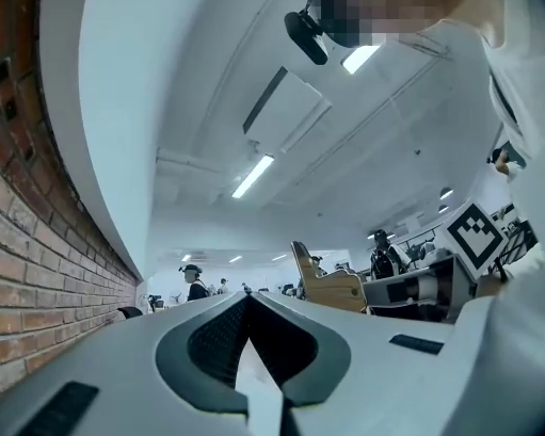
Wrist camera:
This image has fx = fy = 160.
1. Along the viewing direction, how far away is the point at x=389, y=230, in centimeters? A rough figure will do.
~624 cm
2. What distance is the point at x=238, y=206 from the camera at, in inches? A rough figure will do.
~169 in
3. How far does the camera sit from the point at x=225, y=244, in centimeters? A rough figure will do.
~377 cm
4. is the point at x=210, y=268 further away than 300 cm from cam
yes
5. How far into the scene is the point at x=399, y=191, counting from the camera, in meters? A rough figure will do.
~4.80 m
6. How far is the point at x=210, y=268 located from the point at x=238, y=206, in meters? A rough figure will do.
~2.15 m
